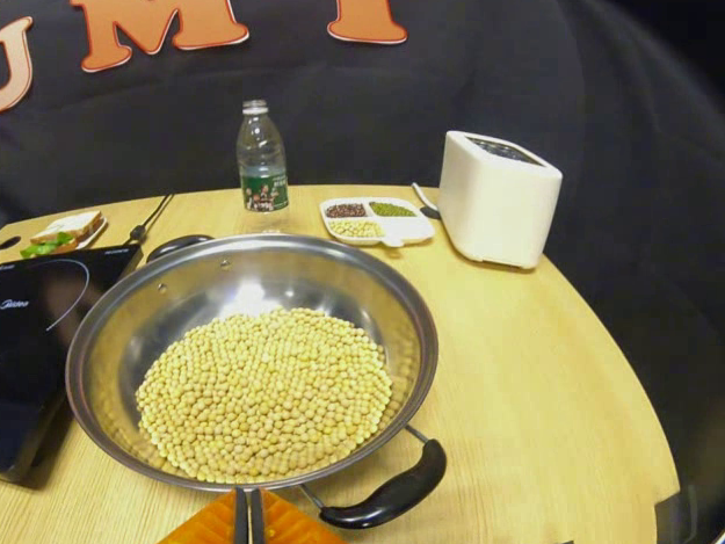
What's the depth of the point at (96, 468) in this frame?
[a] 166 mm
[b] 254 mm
[a]
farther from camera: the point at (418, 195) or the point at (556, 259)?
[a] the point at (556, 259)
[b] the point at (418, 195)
[a]
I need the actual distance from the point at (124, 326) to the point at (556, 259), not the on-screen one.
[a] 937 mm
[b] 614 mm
[a]
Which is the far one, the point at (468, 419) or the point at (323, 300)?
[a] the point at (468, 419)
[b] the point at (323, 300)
[b]
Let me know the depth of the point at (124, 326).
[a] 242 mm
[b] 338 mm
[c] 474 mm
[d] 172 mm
[a]
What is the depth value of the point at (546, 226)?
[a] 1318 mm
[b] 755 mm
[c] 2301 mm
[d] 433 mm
[d]
